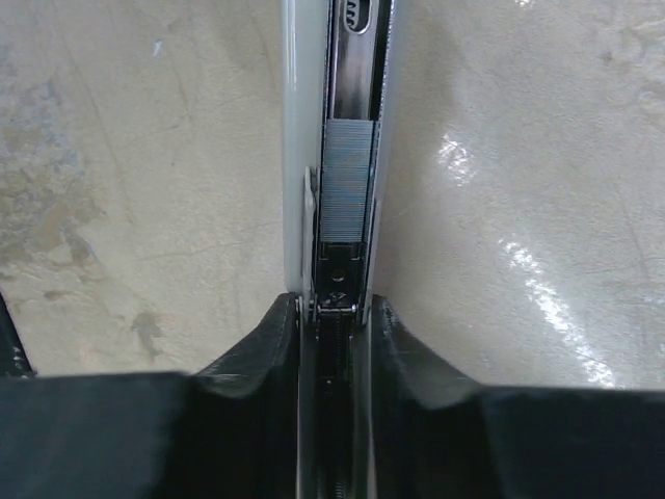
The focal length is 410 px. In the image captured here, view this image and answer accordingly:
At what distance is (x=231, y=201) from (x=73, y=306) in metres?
0.099

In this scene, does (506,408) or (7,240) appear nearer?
(506,408)

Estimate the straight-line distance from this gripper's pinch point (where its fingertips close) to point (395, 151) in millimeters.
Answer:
64

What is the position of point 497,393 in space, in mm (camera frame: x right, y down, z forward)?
(13, 11, 33)

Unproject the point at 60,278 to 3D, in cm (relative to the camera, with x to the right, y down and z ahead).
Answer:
(-14.0, 1.1, 20.2)

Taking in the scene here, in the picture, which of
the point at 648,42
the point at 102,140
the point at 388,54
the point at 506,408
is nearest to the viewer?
the point at 506,408

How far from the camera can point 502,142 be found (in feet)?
0.489

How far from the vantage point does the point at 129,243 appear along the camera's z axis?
192mm

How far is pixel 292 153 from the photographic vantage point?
0.371 ft

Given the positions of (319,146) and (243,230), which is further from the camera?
(243,230)

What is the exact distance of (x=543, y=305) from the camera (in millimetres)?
143

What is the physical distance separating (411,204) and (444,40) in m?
0.065

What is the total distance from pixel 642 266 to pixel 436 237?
68 mm

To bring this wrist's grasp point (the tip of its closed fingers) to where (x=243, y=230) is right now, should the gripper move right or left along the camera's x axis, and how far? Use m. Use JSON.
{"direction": "left", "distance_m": 0.040}

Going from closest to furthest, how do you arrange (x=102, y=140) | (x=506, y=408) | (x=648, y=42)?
(x=506, y=408) < (x=648, y=42) < (x=102, y=140)

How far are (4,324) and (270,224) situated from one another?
0.514 feet

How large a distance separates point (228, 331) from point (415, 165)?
104 millimetres

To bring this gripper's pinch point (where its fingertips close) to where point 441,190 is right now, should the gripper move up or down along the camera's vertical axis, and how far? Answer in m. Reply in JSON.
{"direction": "up", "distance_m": 0.042}

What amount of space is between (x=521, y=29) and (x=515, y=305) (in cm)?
10.1

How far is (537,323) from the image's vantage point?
0.469ft

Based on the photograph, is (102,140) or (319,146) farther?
(102,140)

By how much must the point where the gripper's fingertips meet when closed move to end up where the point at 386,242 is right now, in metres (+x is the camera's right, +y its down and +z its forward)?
(0.019, -0.023, 0.010)

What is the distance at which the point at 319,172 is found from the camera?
0.110m

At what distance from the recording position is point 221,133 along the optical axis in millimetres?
181

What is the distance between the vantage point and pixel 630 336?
0.443 ft

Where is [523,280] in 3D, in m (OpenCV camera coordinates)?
(0.065, 0.009, 0.145)

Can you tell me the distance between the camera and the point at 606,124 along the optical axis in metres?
0.140
